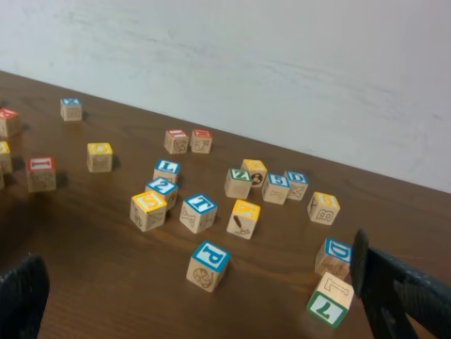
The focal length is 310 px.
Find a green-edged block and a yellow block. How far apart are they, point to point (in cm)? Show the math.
Green-edged block: pixel (323, 307), depth ≈ 28.5 cm
Yellow block: pixel (246, 210), depth ≈ 36.1 cm
Difference in the image plane ≈ 10.1 cm
Depth difference = 36.1 - 28.5 = 7.6 cm
Total distance = √(difference in the image plane² + depth difference²) = √(10.1² + 7.6²) = 12.6 cm
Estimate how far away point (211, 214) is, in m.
0.358
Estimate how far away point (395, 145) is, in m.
0.570
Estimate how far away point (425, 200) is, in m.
0.546
